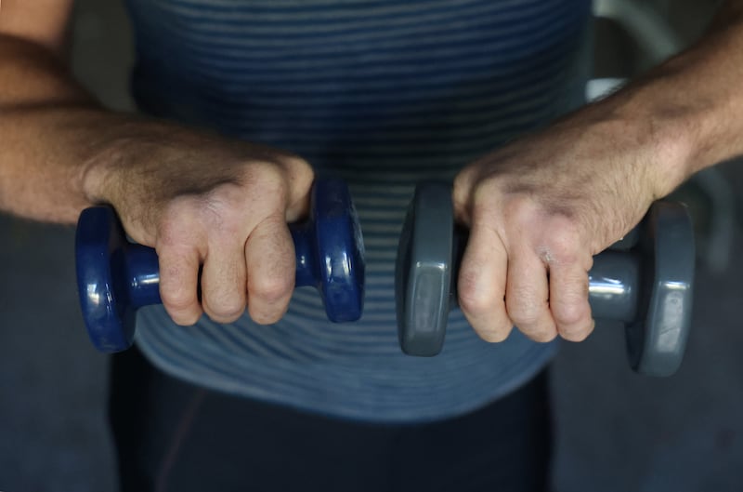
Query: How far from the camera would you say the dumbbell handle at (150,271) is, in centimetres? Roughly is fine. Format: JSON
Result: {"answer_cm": 69}
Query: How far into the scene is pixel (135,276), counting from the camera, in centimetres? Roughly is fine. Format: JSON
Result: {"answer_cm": 69}
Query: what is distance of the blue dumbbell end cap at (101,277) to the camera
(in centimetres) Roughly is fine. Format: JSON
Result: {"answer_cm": 67}
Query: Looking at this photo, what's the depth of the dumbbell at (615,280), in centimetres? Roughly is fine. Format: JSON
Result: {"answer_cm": 70}
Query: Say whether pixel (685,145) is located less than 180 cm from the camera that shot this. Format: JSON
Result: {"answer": true}
